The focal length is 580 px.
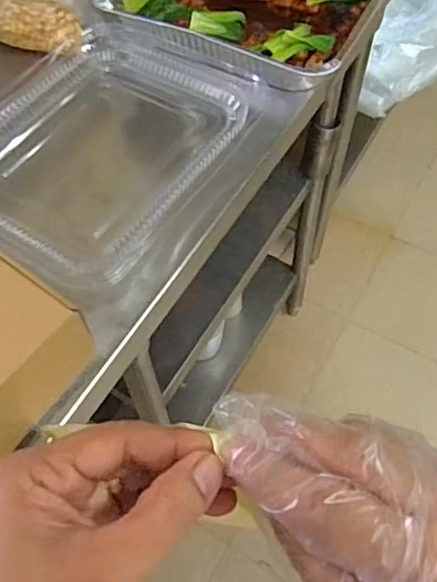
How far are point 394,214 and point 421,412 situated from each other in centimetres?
64.6

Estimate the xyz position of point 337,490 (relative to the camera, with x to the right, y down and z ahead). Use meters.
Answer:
(0.040, 0.067, 0.203)

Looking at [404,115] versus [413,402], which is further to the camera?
[404,115]

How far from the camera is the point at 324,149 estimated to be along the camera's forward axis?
99.0 centimetres

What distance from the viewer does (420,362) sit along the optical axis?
4.484ft

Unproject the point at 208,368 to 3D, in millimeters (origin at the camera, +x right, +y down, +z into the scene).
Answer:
(-23, 166, 1278)

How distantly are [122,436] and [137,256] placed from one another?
33.1 cm

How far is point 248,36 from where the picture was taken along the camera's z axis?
684 millimetres

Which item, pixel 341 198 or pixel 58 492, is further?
pixel 341 198

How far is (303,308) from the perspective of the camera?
1562 mm

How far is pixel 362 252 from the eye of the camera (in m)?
1.666

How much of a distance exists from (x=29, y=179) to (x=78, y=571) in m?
0.506

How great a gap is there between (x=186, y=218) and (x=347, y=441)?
15.22 inches

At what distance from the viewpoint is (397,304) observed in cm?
159.7

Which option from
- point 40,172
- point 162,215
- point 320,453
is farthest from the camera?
point 40,172

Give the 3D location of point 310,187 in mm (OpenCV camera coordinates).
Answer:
(169, -190, 1057)

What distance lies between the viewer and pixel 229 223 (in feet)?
1.991

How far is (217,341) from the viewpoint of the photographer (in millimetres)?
1215

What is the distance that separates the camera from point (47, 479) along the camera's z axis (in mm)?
215

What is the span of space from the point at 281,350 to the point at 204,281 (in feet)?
1.853

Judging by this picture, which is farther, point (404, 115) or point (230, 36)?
point (404, 115)

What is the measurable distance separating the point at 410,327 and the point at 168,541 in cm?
146.8

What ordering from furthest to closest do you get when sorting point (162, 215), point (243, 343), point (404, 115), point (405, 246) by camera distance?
1. point (404, 115)
2. point (405, 246)
3. point (243, 343)
4. point (162, 215)
